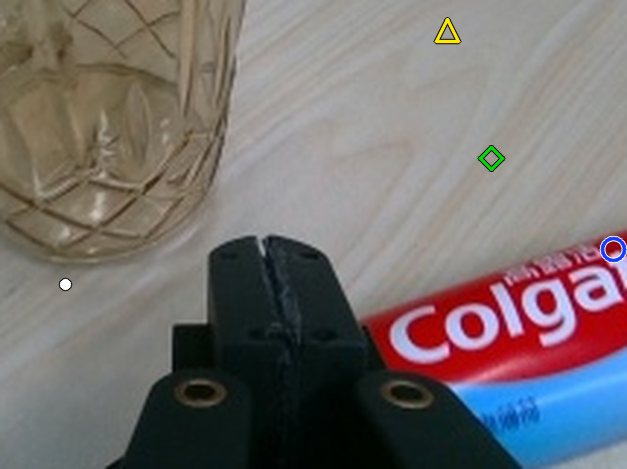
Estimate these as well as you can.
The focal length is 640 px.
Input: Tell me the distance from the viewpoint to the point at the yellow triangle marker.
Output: 21.7 cm.
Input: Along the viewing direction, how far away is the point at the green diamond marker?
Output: 19.3 cm.
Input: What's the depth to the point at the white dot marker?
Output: 15.0 cm.
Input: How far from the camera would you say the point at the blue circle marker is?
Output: 14.9 cm.
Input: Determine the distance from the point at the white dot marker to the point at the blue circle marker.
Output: 12.5 cm.
